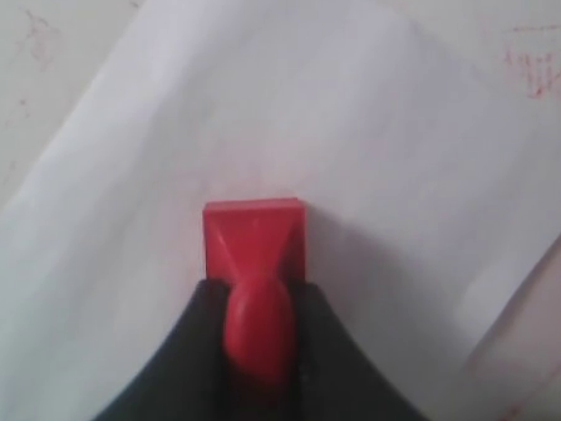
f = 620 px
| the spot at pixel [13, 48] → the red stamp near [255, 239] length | 6.9 cm |
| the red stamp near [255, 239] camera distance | 11.9 cm |
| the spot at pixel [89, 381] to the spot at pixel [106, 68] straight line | 7.1 cm |
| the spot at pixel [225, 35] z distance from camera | 13.6 cm |
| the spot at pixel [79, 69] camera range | 13.5 cm |
